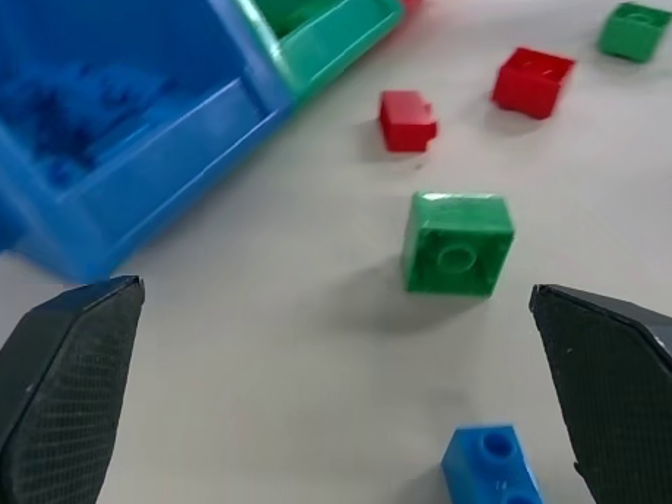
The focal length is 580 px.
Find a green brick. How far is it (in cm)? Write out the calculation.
Pixel: (458, 238)
Opposite edges: (406, 240), (510, 247)
Size in pixels = sqrt((510 - 406)^2 + (247 - 240)^2) = 104 px
Real size: about 3.5 cm
Distance from the camera = focal length * real size / size in pixels = 580 * 3.5 / 104 = 19.5 cm
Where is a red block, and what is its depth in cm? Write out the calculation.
Pixel: (533, 76)
Opposite edges: (499, 72), (561, 91)
Size in pixels = sqrt((561 - 499)^2 + (91 - 72)^2) = 65 px
Real size: about 3.1 cm
Distance from the camera = focal length * real size / size in pixels = 580 * 3.1 / 65 = 27.7 cm
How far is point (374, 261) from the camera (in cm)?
22.2
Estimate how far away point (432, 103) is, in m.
0.304
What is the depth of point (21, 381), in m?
0.065
